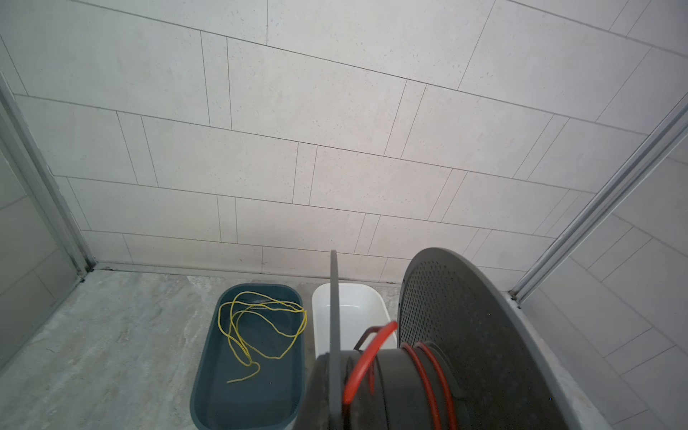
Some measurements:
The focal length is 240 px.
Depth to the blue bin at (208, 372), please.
~15.6 inches
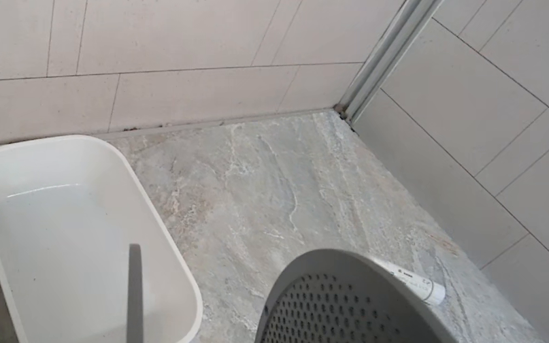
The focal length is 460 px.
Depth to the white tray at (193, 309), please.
~15.4 inches
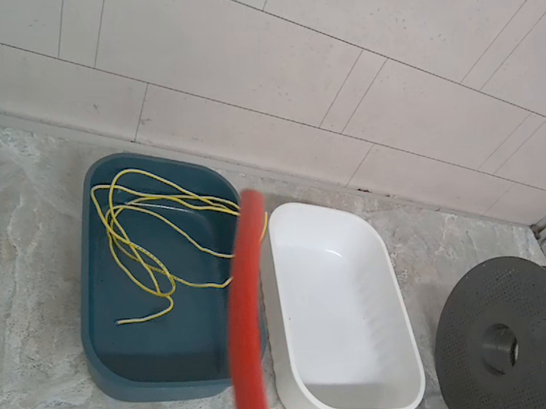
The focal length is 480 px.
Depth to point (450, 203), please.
~34.3 inches
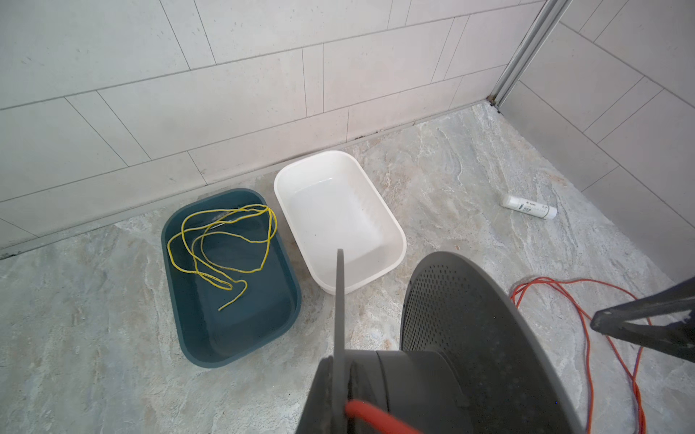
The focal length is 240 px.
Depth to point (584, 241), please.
~18.8 inches
